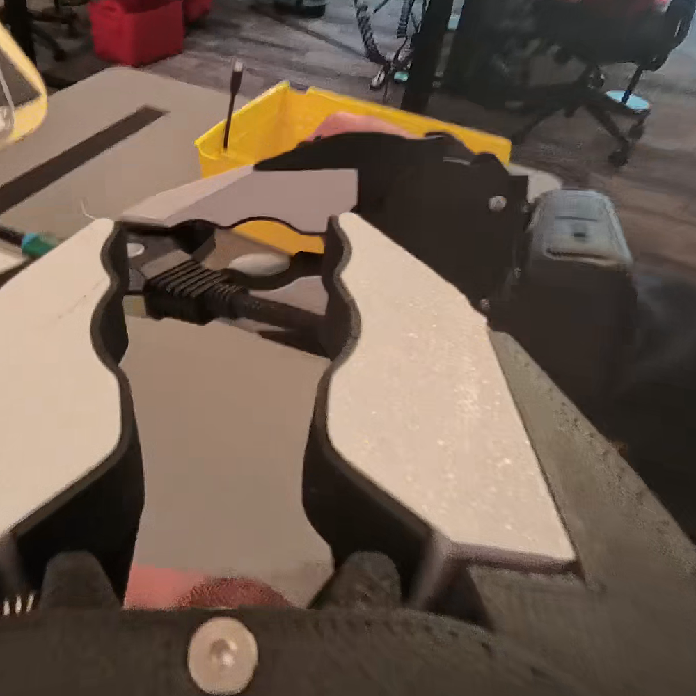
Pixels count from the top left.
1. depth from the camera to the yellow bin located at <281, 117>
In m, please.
I'd say 0.693 m.
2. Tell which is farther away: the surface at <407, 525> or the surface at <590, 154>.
The surface at <590, 154>, it's more distant.
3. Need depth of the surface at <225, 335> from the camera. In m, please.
About 0.504 m.
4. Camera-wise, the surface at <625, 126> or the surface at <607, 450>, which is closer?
The surface at <607, 450> is the nearer one.
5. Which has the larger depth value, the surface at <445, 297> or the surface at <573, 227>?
The surface at <573, 227> is the more distant one.
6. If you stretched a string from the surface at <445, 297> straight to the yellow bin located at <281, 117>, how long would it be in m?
approx 0.667 m
